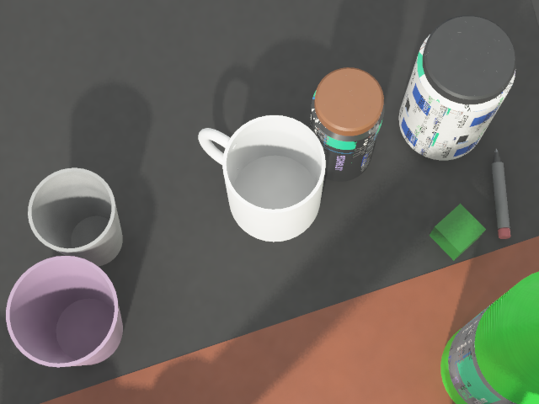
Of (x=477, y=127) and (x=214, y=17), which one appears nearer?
(x=477, y=127)

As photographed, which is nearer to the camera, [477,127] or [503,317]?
[503,317]

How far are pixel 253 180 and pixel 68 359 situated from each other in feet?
0.781

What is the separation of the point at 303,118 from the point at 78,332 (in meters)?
0.296

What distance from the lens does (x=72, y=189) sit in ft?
2.724

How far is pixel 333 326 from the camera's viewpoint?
864 mm

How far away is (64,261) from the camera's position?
0.778 meters

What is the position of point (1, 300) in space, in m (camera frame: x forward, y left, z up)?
(0.875, 0.249, -0.092)

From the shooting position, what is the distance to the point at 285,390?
0.849 meters

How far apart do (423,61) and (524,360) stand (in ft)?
0.923

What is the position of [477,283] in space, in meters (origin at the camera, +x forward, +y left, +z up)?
(0.874, -0.193, -0.075)

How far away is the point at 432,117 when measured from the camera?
2.678 ft

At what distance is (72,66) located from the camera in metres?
0.940

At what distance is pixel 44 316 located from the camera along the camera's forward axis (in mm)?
833

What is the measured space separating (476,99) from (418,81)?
0.179ft

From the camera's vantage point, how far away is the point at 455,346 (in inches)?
31.13

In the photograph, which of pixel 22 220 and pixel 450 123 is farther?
pixel 22 220

